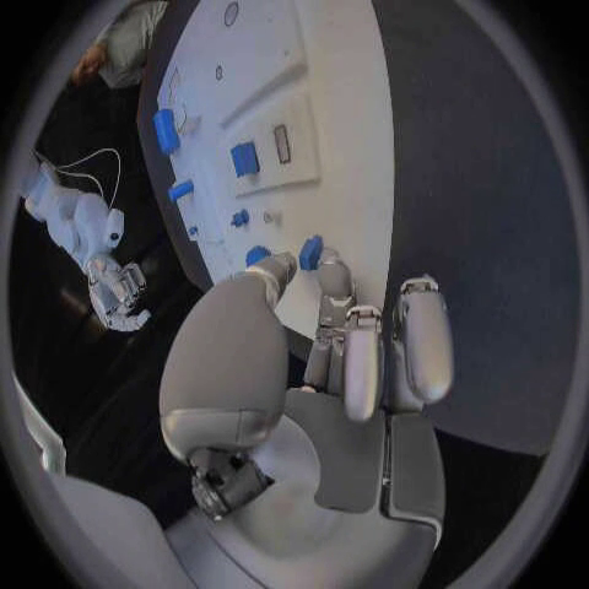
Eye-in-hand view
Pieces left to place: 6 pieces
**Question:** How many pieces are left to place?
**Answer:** 6 pieces

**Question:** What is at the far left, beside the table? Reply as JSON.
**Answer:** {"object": "white robot arm"}

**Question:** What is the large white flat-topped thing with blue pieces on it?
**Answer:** It is a white table or work surface.

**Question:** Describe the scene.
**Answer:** A grey robot reaches over a white table that has several small blue pieces on it. A white robot arm is off to the left, and part of a person shows at the top left. The floor around the table is dark.

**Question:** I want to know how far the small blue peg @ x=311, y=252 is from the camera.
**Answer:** 13.8 centimeters

